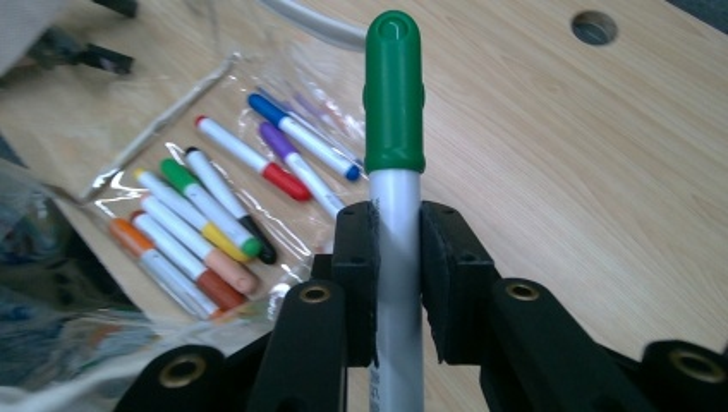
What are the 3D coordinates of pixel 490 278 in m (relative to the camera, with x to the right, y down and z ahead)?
(0.025, 0.015, 0.075)

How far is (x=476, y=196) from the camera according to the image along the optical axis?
1.102ft

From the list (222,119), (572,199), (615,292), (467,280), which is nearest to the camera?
(467,280)

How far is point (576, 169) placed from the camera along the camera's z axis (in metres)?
0.342

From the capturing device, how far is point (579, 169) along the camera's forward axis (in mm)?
342

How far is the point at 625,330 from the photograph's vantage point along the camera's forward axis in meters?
0.295

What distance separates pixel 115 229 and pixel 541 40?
452 mm

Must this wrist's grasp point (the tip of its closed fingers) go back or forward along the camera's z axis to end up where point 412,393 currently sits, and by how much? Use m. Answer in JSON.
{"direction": "back", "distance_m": 0.018}

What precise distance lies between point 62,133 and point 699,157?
1.993 ft

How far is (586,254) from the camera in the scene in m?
0.316

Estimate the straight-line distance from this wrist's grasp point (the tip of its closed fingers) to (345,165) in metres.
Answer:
0.224

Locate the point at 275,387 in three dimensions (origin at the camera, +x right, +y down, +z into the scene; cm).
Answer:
(-1.2, 2.4, 5.0)

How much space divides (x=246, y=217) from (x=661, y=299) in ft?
1.143

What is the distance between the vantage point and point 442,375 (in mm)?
286

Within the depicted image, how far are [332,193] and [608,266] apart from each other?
0.793 feet

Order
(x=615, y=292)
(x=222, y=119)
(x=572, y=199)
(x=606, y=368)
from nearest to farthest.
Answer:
(x=606, y=368), (x=615, y=292), (x=572, y=199), (x=222, y=119)

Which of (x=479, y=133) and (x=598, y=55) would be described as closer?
(x=479, y=133)

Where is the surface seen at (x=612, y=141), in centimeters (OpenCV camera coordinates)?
(23.6, -6.1, 35.1)

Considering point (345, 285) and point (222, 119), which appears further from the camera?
point (222, 119)

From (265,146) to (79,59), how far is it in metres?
0.197

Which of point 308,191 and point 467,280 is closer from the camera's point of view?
point 467,280

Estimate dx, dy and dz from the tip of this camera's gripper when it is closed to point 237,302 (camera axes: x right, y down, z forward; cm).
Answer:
(-10.8, 7.0, 18.3)

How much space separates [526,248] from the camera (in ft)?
1.046

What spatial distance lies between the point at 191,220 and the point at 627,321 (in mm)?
367

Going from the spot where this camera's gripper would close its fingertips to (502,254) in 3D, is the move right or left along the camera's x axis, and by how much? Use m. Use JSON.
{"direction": "right", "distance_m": 0.109}

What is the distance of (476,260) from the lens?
75 mm

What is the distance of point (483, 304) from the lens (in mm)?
75
